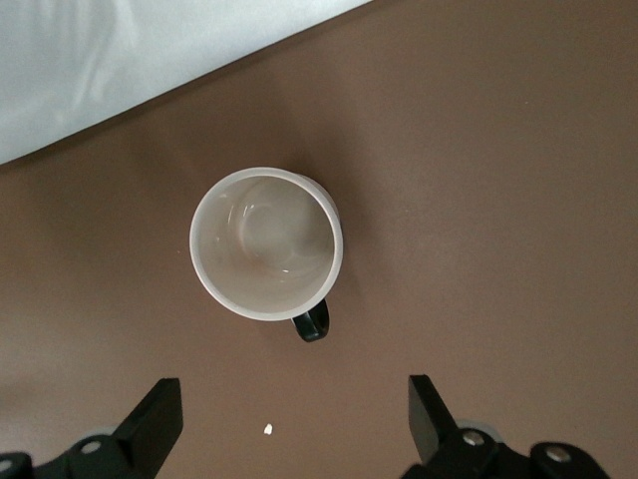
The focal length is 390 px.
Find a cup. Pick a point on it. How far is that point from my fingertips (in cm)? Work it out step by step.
Where the fingertips would meet: at (295, 381), depth ≈ 16.4 cm
Cup: at (266, 239), depth ≈ 32.0 cm
Forward = object depth − fingertip depth = 32.0 − 16.4 = 15.6 cm
Right of the fingertips ≈ -3.4 cm
Down from the fingertips ≈ -6.1 cm
Total distance = √(forward² + right² + down²) = √(15.6² + (-3.4)² + (-6.1)²) = 17.1 cm
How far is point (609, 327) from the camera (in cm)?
30.9
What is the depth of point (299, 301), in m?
0.245
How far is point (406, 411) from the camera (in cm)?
33.5
